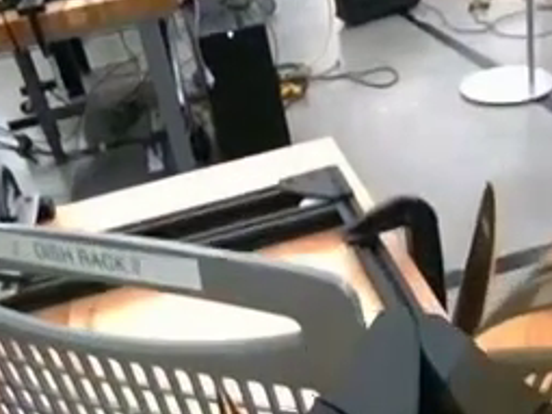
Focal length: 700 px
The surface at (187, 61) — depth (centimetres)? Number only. 238.9
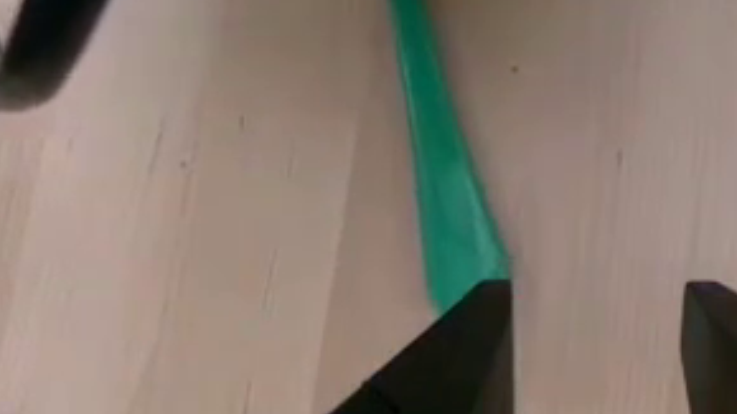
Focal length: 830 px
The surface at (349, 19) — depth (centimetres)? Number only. 23.7
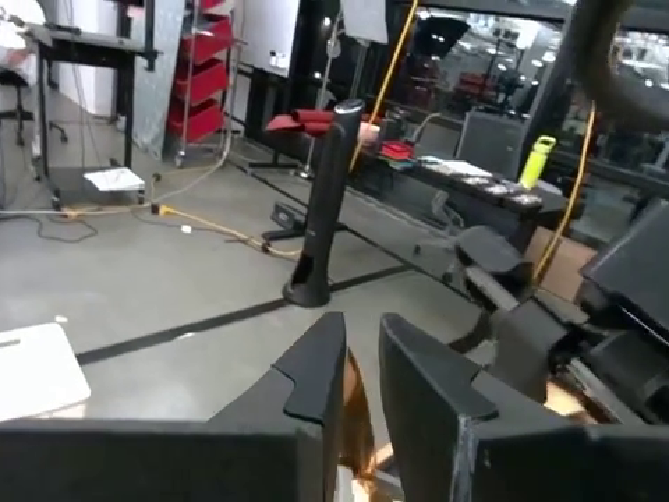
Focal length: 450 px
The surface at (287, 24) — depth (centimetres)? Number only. 371.8
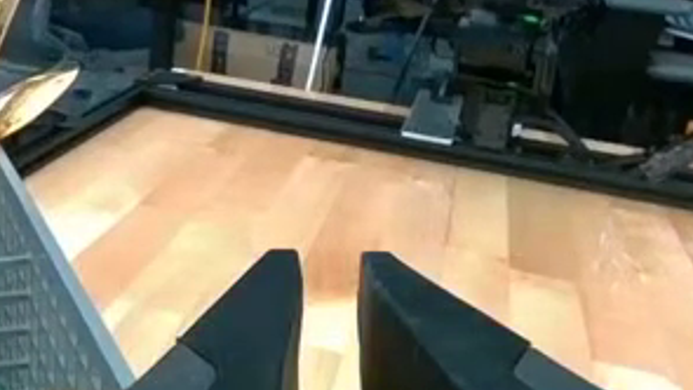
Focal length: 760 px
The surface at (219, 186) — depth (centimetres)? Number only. 63.6
